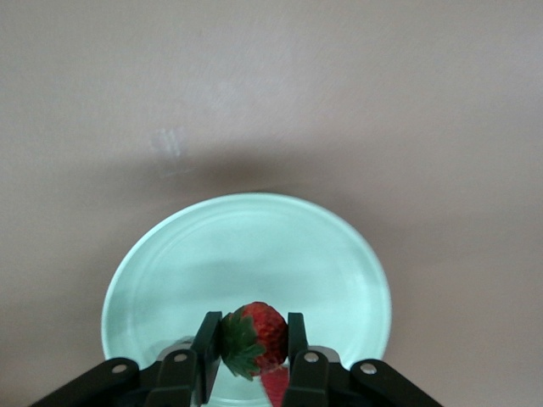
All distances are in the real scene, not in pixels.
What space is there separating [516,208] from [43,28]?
13.72 inches

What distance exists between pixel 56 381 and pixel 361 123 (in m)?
0.292

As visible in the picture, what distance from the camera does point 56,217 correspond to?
21.7 cm

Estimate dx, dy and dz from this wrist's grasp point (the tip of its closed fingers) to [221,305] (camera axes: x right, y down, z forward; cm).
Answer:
(-2.8, 1.0, 7.5)

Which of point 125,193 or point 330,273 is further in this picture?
point 330,273

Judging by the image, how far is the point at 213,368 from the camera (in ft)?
0.465

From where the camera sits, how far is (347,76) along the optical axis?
0.219 metres

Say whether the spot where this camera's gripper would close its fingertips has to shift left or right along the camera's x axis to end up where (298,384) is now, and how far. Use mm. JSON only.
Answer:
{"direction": "right", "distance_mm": 17}

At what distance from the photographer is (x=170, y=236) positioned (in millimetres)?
215

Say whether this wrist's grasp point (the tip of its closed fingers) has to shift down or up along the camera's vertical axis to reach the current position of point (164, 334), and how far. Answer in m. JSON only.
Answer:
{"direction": "down", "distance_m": 0.030}

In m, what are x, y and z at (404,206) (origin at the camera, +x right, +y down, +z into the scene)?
(0.097, -0.001, 0.244)

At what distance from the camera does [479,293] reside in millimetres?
269

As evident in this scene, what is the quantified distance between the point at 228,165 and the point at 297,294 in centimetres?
10.7

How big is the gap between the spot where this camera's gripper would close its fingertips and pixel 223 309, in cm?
8.2

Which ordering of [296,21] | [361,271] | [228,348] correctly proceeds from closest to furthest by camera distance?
[228,348], [296,21], [361,271]

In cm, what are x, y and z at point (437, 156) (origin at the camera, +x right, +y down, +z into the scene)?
(11.9, -3.7, 23.8)

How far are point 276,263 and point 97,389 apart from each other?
0.150 metres

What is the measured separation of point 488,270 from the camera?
10.45 inches

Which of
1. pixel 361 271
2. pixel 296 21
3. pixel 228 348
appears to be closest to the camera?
pixel 228 348

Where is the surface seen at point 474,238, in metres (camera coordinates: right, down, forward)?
(0.158, 0.025, 0.257)

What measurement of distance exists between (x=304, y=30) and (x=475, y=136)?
0.145 metres

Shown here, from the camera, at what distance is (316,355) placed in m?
0.118

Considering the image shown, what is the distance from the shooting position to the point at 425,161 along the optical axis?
9.38 inches

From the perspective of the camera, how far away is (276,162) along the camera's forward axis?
0.225m

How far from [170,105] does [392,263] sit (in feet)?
0.644

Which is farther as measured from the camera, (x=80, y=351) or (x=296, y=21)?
(x=80, y=351)
